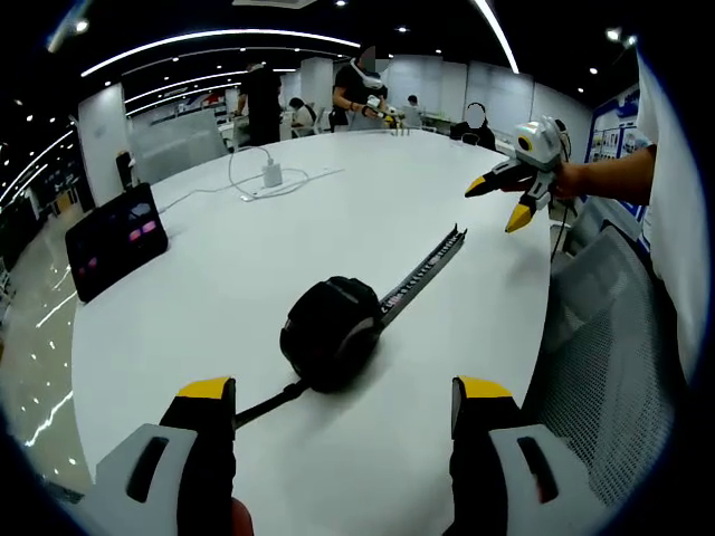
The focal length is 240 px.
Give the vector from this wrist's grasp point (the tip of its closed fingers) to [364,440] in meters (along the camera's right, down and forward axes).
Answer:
(0.008, 0.083, 0.043)

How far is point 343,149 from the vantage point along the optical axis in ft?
2.932

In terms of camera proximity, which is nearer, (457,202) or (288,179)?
(457,202)

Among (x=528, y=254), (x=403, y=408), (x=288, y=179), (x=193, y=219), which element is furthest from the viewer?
(x=288, y=179)

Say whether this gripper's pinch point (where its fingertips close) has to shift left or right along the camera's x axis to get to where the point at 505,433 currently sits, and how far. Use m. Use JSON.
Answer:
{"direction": "right", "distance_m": 0.052}

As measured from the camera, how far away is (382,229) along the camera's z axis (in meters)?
0.396

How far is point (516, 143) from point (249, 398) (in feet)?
1.557

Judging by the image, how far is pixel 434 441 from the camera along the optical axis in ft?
0.506

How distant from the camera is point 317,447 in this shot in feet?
0.498

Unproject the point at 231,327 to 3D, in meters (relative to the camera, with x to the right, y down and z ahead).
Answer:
(-0.133, 0.064, 0.235)

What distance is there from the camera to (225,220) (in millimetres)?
415

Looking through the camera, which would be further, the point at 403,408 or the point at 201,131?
the point at 201,131

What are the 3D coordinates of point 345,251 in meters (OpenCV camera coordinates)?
(-0.007, -0.027, 0.344)

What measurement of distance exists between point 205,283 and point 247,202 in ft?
0.836

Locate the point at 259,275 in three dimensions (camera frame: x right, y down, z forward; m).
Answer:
(-0.122, 0.006, 0.300)

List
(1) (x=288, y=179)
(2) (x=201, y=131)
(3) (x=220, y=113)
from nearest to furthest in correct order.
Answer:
(1) (x=288, y=179), (2) (x=201, y=131), (3) (x=220, y=113)

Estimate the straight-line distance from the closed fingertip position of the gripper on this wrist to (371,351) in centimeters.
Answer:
10.7

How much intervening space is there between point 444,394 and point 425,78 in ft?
21.423

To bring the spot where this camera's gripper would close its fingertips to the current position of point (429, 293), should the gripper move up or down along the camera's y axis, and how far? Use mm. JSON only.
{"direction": "up", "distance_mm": 30}

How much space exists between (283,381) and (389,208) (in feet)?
1.246

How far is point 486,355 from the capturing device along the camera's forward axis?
216mm

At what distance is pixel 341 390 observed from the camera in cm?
19.3

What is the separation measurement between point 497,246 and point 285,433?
43.8cm

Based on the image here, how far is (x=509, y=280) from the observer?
1.006ft

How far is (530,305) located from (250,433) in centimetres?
37.7

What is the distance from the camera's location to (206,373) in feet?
0.622

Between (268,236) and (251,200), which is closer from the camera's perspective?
(268,236)
